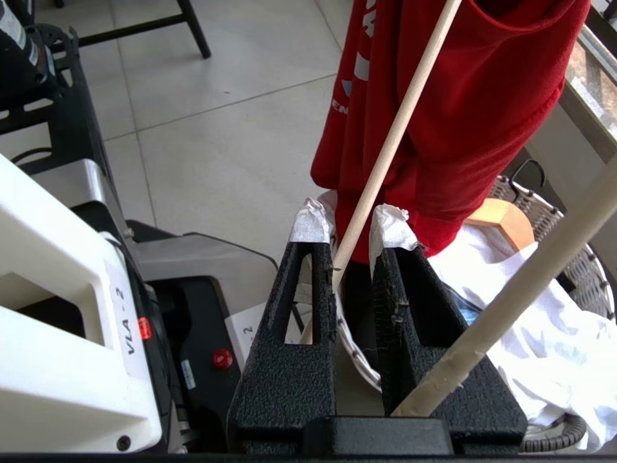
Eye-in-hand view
point (239, 83) z-depth ... 119.1 centimeters
point (285, 36) z-depth ... 126.5 centimeters
point (272, 84) z-depth ... 118.0 centimeters
point (165, 307) z-depth ... 65.9 centimeters
point (581, 319) z-depth ... 49.7 centimeters
point (65, 418) z-depth ... 24.8 centimeters
point (259, 148) observed depth ... 108.1 centimeters
